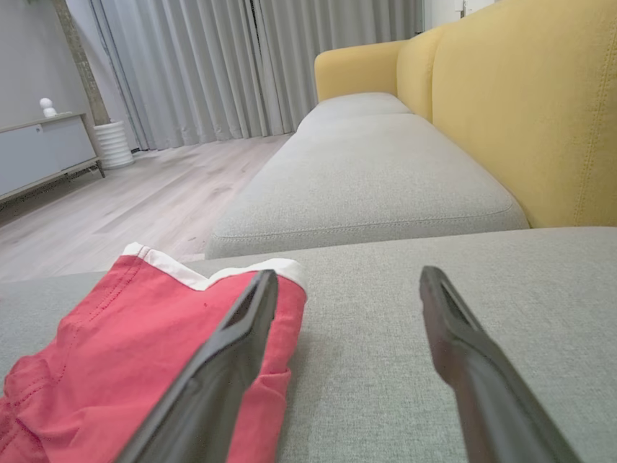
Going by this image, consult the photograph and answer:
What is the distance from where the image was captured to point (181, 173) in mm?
2647

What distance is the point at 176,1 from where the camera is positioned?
3327 mm

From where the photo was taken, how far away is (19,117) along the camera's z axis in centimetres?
262.5

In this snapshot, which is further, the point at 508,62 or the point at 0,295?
the point at 508,62

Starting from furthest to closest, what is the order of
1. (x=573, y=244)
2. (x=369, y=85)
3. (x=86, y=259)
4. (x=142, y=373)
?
(x=369, y=85) → (x=86, y=259) → (x=573, y=244) → (x=142, y=373)

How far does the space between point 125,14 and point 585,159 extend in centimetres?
402.7

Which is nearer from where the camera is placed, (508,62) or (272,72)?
(508,62)

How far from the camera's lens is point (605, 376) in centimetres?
19.6

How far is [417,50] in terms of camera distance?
5.301 feet

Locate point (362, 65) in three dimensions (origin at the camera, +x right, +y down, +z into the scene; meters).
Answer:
(0.383, -1.157, 2.513)

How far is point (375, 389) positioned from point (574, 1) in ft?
1.935

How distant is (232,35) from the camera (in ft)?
11.063

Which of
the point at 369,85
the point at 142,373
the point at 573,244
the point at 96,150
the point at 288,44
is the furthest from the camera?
the point at 288,44

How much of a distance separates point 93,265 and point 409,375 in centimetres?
148.8

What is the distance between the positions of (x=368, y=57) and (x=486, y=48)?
6.134 feet

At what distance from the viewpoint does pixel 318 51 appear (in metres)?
3.313

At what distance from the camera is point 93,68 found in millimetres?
3367

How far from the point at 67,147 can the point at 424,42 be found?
7.835 feet

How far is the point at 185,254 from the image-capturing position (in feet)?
4.487

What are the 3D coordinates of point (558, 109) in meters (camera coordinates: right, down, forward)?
(0.363, -0.178, 0.490)

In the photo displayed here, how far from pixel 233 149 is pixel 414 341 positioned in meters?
3.164

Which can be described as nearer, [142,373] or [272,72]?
[142,373]

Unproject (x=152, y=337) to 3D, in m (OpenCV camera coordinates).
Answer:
(-0.091, 0.063, 0.214)
